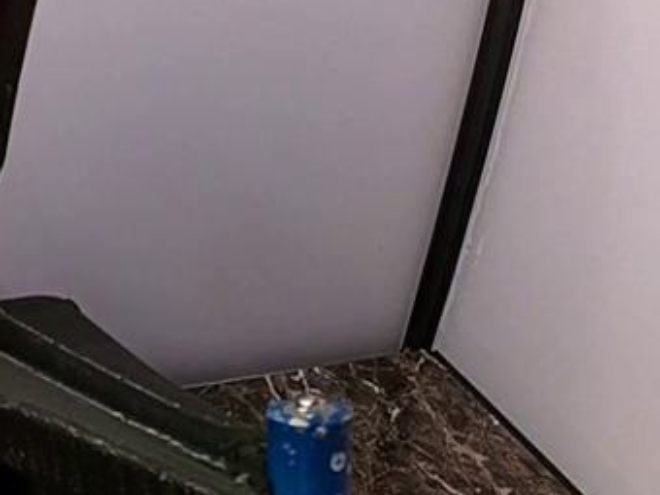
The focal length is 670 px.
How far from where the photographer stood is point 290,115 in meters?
0.681

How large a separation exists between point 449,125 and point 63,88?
0.454 m

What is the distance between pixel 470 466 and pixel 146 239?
41.1 centimetres

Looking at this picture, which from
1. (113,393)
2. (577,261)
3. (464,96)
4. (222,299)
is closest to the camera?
(113,393)

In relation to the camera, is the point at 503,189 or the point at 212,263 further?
the point at 503,189

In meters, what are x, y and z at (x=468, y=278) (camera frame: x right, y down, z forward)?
(0.178, 0.039, 0.841)

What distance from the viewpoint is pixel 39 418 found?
0.258ft

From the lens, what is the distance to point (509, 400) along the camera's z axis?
2.546ft

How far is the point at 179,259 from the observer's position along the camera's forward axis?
0.688m

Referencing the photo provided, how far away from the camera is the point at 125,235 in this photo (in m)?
0.645

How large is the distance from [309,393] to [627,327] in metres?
0.352

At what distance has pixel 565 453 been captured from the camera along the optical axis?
69.4cm

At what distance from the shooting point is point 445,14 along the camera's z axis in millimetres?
719

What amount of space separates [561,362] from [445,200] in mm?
254

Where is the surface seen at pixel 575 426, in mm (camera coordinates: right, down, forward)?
(273, 194, 684)

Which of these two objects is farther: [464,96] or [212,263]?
[464,96]

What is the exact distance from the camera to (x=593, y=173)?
661 millimetres

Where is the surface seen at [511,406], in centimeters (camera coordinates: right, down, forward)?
(22.2, 19.1, 77.3)

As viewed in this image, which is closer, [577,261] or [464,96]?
[577,261]

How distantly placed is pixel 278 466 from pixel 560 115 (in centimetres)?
69.1

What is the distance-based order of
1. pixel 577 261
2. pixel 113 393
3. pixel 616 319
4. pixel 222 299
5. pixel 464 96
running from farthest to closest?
pixel 464 96 → pixel 222 299 → pixel 577 261 → pixel 616 319 → pixel 113 393

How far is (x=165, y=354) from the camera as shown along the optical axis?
0.735 metres

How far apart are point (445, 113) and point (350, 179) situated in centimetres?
14.6
